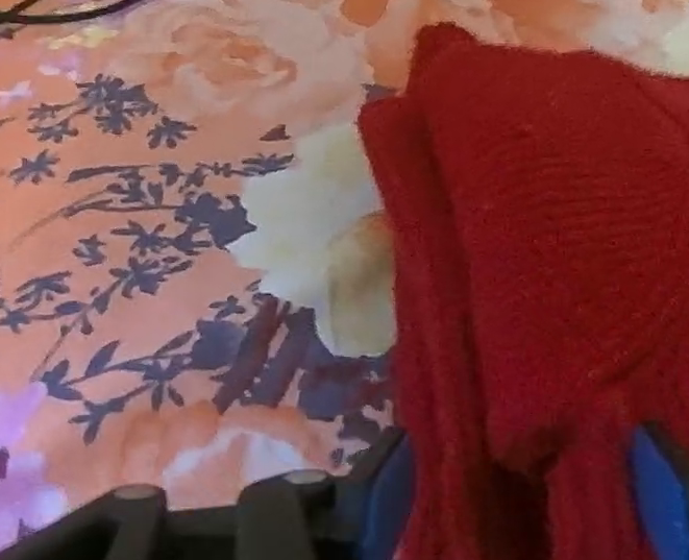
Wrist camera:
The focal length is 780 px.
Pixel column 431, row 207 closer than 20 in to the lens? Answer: Yes.
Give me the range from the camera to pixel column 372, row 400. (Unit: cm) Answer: 24.9 cm or so.
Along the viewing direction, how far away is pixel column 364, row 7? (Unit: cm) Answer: I'd say 38.3 cm.
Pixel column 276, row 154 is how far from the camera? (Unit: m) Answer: 0.316 m.
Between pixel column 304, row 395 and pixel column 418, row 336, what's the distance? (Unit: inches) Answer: It's about 1.7 in.
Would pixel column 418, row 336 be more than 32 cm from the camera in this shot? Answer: No.
